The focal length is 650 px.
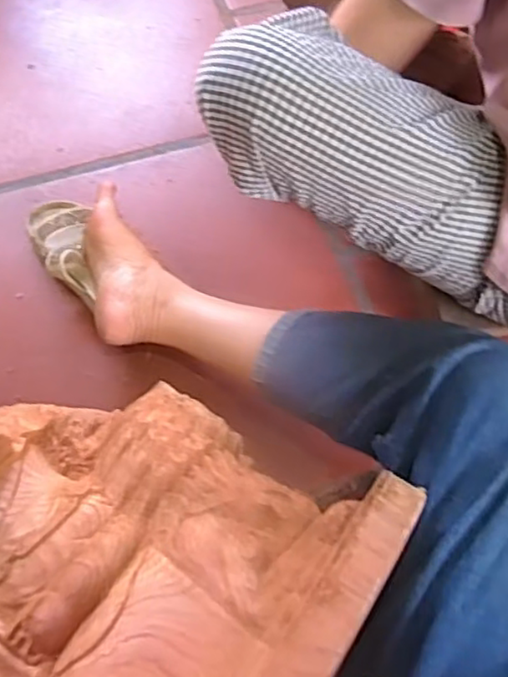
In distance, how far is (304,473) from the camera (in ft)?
2.341

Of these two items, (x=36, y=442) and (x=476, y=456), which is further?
(x=36, y=442)

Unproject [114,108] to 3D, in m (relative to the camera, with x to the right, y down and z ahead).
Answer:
(-0.214, -0.353, 0.948)

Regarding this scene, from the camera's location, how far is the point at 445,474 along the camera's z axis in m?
0.517

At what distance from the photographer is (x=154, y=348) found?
77.8cm

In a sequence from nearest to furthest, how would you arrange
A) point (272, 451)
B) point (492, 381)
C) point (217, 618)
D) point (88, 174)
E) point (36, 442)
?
1. point (217, 618)
2. point (492, 381)
3. point (36, 442)
4. point (272, 451)
5. point (88, 174)

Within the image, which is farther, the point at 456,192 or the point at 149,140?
the point at 149,140

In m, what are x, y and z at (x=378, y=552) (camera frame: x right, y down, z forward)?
(0.085, 0.142, 0.482)

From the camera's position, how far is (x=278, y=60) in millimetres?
462

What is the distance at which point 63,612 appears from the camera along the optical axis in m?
0.517

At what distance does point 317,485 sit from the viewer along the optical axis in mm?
705

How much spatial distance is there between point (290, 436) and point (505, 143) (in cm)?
36.8

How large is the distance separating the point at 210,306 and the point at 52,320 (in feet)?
0.716

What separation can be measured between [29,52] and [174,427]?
74.7cm

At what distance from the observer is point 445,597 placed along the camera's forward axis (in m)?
0.494

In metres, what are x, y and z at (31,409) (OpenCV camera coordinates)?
(-0.216, 0.064, 0.650)

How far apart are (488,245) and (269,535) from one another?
1.030ft

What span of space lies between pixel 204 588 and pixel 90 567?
88 millimetres

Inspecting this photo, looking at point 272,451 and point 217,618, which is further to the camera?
point 272,451

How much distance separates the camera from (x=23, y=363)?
78.8 cm

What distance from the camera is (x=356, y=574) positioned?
477mm

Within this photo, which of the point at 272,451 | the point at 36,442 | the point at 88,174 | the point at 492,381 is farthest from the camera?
the point at 88,174

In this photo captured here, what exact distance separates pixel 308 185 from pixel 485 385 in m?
0.216
